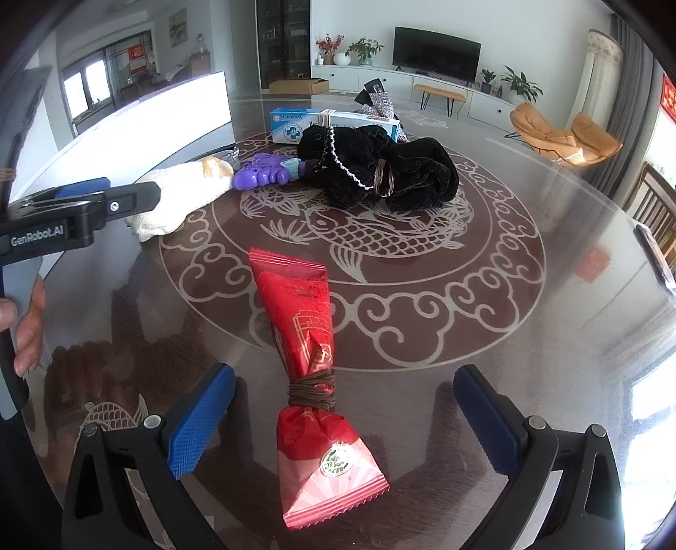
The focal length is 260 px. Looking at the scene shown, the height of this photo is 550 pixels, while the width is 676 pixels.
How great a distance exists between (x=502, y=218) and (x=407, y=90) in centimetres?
273.0

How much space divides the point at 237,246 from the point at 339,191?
0.256ft

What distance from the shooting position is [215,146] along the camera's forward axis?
0.918 ft

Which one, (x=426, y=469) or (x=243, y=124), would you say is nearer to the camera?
(x=426, y=469)

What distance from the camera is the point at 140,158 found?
231mm

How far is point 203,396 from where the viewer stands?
0.258 feet

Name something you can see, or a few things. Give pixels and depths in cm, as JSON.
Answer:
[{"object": "red crinkled foil packet", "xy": [304, 321], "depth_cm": 9.8}, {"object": "polished dark round table", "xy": [549, 339], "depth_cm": 12.4}]

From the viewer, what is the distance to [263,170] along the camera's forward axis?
190 millimetres

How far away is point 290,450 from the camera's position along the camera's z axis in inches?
2.89

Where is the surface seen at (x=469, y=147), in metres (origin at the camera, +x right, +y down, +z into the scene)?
(0.180, -0.202, 0.295)

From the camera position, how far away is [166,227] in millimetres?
159

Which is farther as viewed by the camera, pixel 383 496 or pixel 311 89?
pixel 311 89

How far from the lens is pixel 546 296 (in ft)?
0.471

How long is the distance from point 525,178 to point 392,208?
0.234 metres

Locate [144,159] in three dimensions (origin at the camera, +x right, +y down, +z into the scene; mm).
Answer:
(-265, -174, 238)

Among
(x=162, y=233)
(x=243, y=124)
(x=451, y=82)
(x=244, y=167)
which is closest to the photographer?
(x=162, y=233)

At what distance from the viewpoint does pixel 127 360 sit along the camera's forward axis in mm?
110

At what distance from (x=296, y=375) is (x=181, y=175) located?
0.184 m
